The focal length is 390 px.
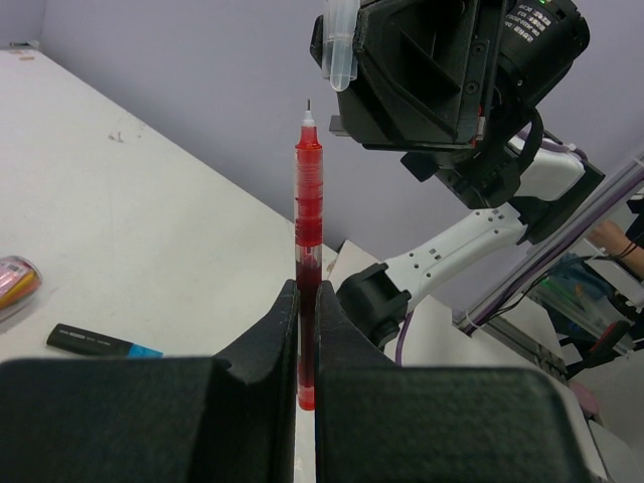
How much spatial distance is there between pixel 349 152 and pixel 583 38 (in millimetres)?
501

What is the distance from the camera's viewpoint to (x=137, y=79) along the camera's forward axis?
0.76m

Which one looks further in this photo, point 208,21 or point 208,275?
point 208,21

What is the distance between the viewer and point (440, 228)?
753 millimetres

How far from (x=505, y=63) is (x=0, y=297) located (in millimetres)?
446

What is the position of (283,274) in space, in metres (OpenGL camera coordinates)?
(-0.073, -0.048, -0.640)

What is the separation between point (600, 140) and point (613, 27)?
0.16 metres

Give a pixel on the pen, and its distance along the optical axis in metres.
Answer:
(309, 231), 0.131 metres

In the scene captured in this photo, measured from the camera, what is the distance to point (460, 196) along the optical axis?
0.33m

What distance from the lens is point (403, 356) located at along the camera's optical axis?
0.63 m

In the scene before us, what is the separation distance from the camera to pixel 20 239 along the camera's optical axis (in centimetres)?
43.8

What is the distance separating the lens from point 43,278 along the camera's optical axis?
421 millimetres

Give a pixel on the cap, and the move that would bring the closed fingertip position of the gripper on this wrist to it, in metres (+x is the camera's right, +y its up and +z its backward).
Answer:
[342,44], offset (0.013, 0.085, 0.030)

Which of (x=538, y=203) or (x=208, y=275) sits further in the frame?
(x=208, y=275)

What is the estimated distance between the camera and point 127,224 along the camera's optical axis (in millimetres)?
539

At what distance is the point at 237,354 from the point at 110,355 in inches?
14.45

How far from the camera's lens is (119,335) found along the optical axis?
0.42 metres

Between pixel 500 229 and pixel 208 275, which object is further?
pixel 208 275

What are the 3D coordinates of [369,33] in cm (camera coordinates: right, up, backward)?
(1.3, 6.5, -12.0)
